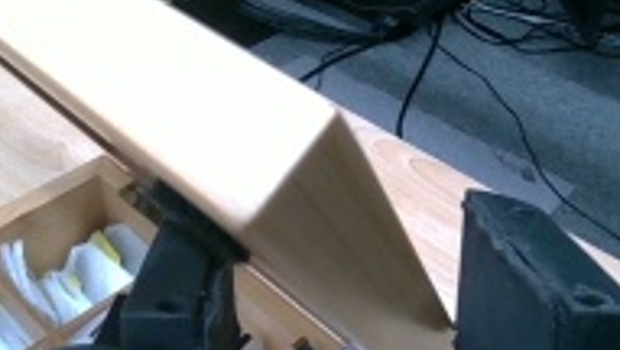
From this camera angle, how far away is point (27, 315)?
28.6 centimetres

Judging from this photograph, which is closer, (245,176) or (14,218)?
(245,176)

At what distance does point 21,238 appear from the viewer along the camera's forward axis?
322mm

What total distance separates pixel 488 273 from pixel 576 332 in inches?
0.76

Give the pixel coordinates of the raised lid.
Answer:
(95, 53)

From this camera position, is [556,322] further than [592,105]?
No

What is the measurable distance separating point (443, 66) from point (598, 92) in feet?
1.235

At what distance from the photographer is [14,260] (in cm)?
31.2

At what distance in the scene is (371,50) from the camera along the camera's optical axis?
1.815 meters

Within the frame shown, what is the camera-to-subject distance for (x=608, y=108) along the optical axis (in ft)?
5.522

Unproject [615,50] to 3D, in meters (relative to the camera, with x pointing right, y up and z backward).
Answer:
(0.797, 0.326, -1.874)

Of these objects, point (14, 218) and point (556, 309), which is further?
point (14, 218)

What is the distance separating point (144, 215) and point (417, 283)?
24.9 centimetres

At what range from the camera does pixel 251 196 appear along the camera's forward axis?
6.4cm

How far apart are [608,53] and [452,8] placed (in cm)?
42.0

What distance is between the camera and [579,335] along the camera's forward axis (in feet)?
0.234

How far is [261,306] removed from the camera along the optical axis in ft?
0.943

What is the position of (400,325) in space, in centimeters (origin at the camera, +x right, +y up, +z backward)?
(1.3, -2.1, -9.9)
